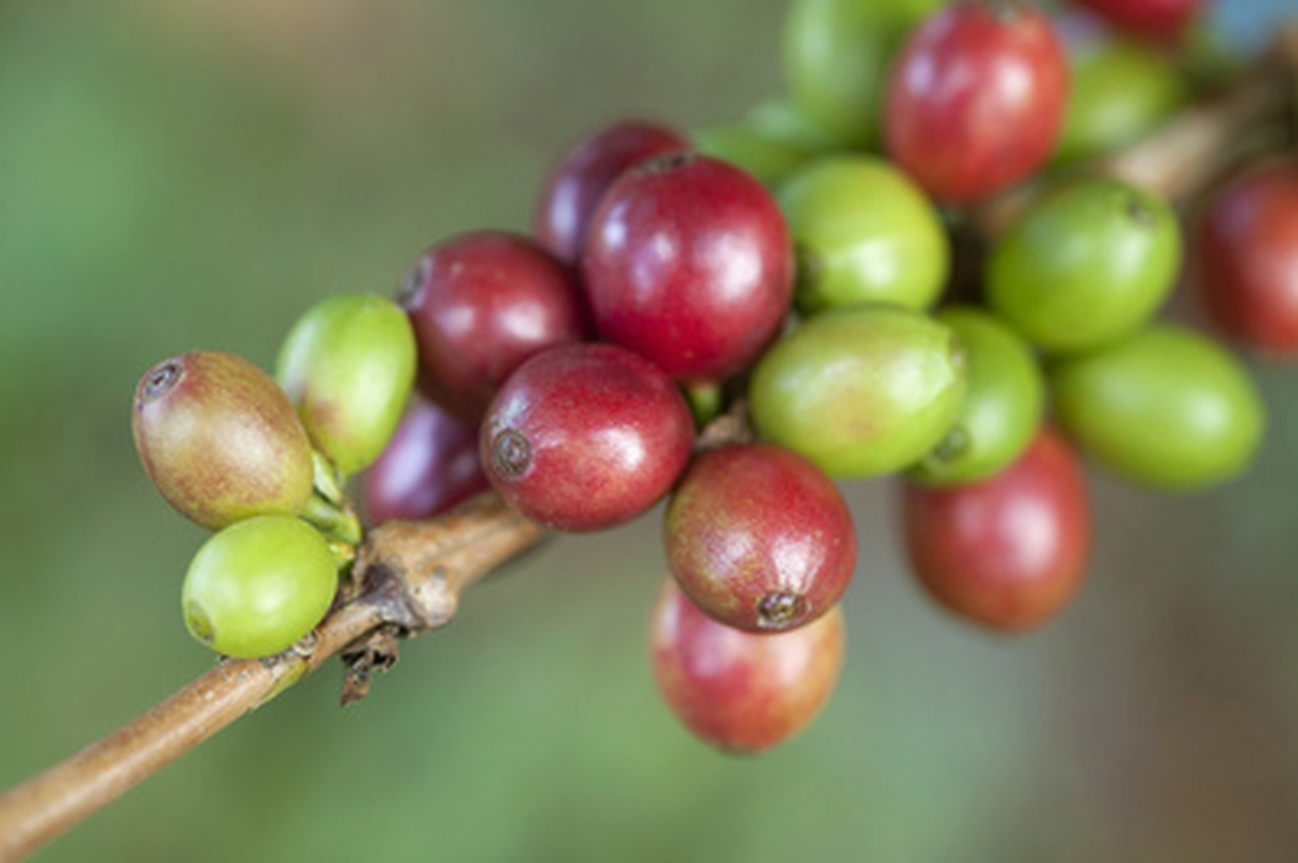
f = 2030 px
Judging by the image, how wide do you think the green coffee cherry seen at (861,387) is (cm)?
About 1.1 cm, judging by the image.
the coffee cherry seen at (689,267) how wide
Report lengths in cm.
Approximately 1.4 cm.
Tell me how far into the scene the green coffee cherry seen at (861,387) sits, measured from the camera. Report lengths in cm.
I'd say 13.8 cm.
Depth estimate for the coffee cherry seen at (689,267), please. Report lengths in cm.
It's roughly 13.6 cm from the lens.
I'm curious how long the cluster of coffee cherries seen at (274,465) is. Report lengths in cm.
It's about 2.3 cm long.
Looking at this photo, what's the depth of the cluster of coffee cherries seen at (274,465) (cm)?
That's 12.8 cm.
